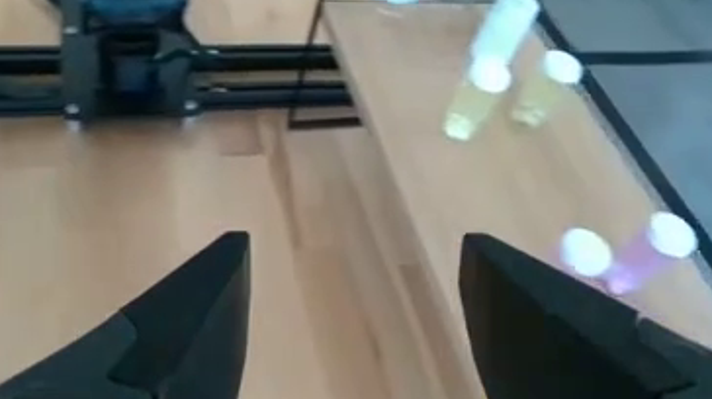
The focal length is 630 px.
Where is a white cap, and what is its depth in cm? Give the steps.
Position in the image: (581, 249)
Edge pixels: (560, 253), (611, 253)
Size in pixels = 611 - 560 = 51 px
Physical size: about 2.8 cm
Distance = focal length * physical size / size in pixels = 630 * 2.8 / 51 = 34.6 cm
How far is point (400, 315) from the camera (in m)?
0.53
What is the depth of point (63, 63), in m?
0.60
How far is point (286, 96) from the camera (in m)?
0.65
